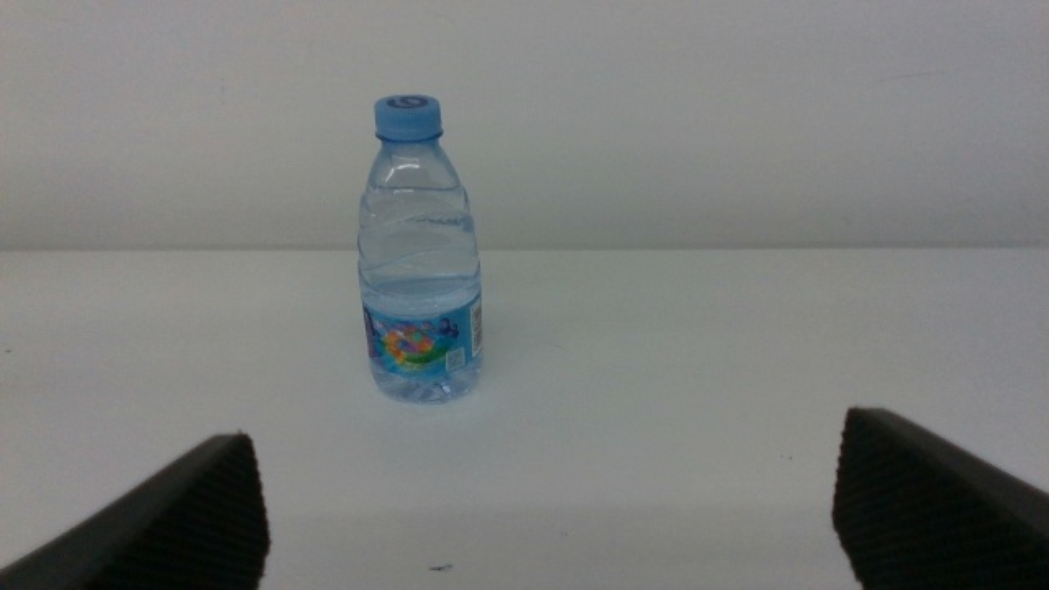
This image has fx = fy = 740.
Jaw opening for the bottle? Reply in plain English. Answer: roughly 5.9 cm
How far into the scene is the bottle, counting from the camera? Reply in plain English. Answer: The camera is 36.2 cm from the bottle.
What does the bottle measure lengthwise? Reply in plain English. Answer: It's 16.0 cm long.
